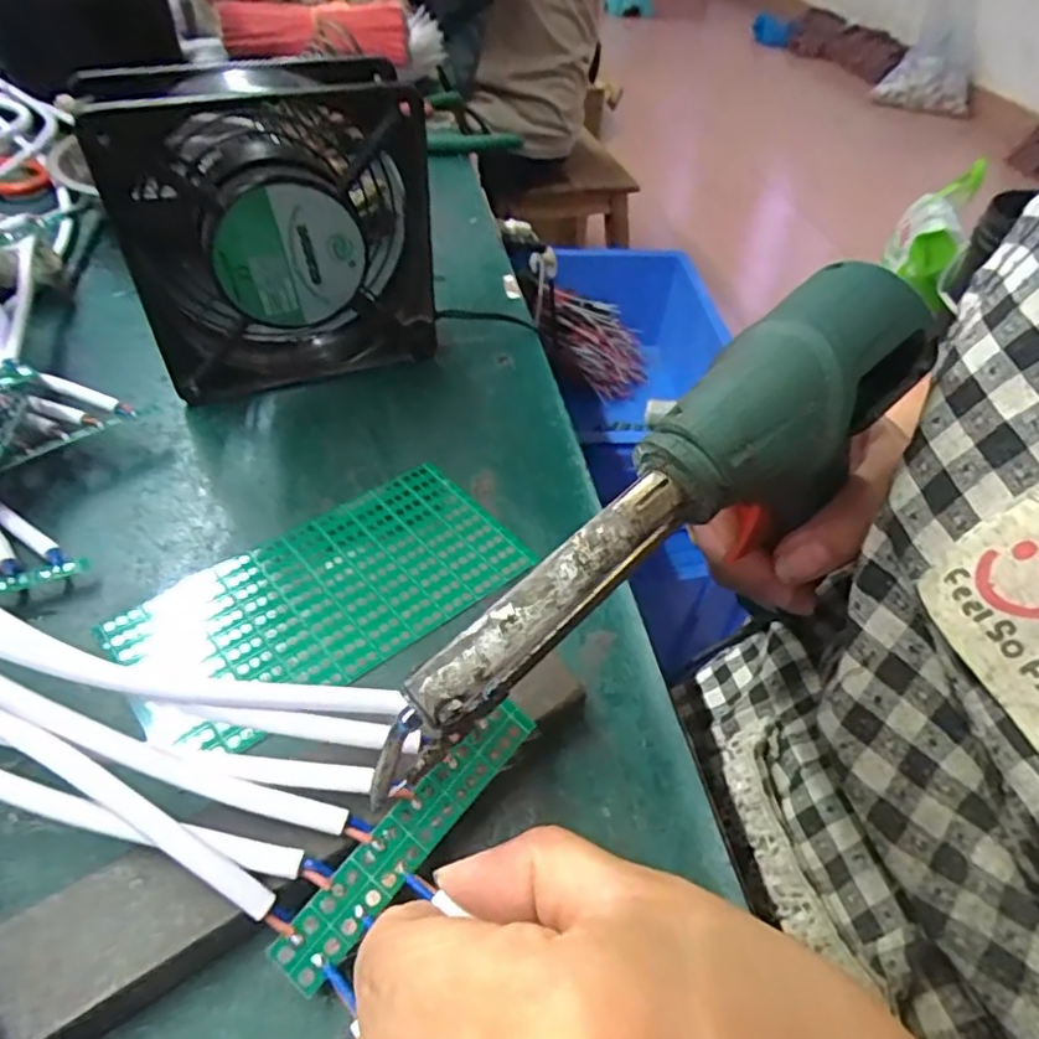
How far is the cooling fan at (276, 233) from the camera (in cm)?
29.9
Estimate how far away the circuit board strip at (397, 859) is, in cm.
17.4
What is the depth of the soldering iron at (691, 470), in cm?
17.6
